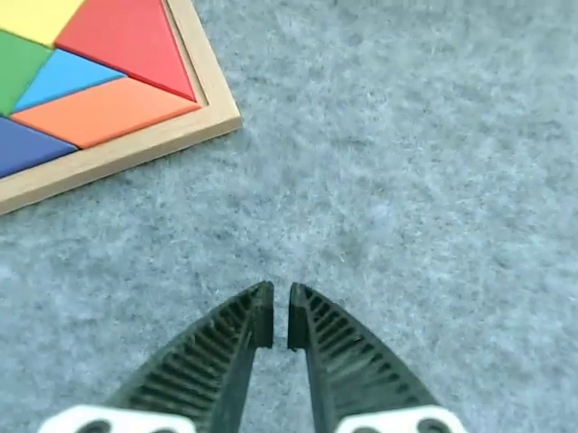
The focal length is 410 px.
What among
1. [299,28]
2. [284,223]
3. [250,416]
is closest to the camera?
[250,416]

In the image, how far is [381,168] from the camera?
0.536ft

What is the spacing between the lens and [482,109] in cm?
17.2

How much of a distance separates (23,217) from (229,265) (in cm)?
8.2

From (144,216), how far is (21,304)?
0.172 feet

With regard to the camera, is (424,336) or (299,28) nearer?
(424,336)

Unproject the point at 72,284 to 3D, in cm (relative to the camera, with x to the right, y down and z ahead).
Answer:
(-8.3, 2.5, 14.9)

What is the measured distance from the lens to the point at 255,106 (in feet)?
0.57

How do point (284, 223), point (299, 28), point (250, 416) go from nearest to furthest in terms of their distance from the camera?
point (250, 416) < point (284, 223) < point (299, 28)

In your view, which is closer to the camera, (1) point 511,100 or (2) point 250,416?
(2) point 250,416

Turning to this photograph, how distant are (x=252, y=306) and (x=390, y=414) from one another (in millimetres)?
46

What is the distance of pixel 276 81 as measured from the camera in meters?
0.18

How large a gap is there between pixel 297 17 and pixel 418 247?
0.384ft

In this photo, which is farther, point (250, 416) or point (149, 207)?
point (149, 207)

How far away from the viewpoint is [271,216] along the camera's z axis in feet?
0.52

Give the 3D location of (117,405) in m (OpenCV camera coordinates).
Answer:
(-0.034, 0.035, 0.076)

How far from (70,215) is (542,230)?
0.591 ft

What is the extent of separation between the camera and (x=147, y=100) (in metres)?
0.16

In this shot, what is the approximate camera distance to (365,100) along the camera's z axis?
0.568 ft

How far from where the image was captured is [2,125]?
0.520 feet

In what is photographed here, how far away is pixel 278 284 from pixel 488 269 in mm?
77

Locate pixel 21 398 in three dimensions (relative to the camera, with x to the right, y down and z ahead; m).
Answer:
(-0.094, 0.062, 0.137)

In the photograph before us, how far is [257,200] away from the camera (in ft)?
0.52
